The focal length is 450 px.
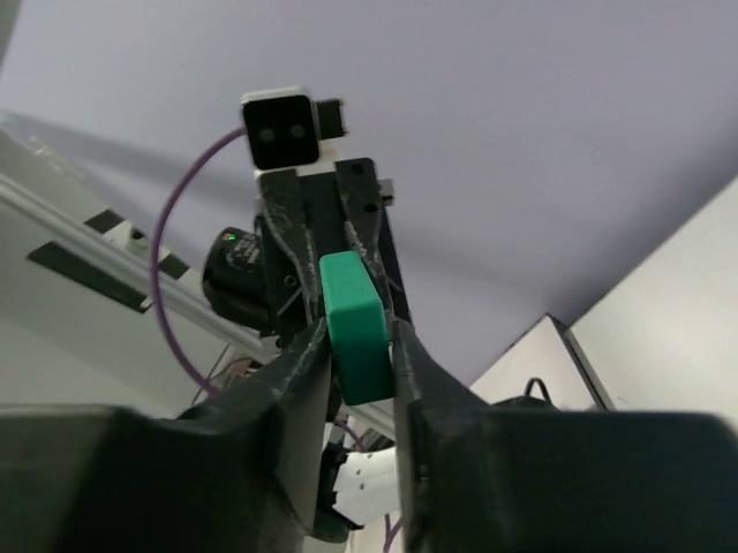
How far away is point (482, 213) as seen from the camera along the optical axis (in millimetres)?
628

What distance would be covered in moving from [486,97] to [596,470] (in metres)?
0.593

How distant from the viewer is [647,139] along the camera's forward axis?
570mm

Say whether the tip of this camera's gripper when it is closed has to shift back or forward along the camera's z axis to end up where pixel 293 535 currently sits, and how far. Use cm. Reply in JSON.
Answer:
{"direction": "back", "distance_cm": 6.1}

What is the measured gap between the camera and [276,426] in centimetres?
7.4

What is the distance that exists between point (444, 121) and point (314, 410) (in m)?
0.529

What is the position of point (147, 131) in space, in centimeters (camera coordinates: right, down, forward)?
(-32.0, -19.5, 61.9)

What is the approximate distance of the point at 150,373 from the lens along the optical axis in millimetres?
1872

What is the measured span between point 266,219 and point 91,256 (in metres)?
0.556

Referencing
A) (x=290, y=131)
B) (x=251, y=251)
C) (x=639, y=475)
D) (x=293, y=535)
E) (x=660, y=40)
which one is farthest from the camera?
(x=660, y=40)

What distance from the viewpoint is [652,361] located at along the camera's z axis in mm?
486

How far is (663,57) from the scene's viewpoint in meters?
0.530

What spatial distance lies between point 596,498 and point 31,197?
796 mm

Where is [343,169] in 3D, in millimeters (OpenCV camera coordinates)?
(-20, -56, 244)

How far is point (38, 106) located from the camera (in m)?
0.616

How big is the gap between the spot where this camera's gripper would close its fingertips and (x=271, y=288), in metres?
0.117

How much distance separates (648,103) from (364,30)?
360mm

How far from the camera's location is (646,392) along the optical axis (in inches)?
18.49

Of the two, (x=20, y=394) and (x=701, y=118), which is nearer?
(x=701, y=118)

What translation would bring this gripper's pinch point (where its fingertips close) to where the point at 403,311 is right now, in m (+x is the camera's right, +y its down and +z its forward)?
(0.018, 0.001, 0.087)

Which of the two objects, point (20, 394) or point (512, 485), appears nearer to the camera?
point (512, 485)

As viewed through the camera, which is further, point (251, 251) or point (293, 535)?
point (251, 251)

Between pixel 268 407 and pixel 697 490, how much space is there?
6.3 centimetres

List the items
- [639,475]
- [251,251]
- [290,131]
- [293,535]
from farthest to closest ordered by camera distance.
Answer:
[251,251] > [290,131] > [293,535] > [639,475]

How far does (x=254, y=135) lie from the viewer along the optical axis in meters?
0.266

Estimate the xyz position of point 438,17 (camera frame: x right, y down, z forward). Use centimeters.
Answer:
(7.0, -30.0, 52.7)

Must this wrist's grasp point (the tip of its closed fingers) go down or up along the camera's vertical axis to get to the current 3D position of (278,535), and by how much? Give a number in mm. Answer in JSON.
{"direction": "down", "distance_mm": 27}
